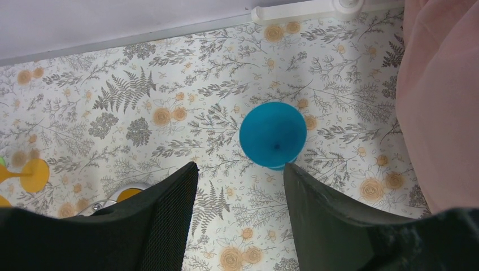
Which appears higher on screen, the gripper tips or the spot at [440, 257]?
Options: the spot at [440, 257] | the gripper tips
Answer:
the gripper tips
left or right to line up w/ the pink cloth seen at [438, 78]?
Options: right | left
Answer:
right
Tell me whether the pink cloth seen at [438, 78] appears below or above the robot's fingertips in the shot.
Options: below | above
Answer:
above
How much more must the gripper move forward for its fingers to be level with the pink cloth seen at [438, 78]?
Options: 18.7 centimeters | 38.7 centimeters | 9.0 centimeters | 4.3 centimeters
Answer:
9.0 centimeters
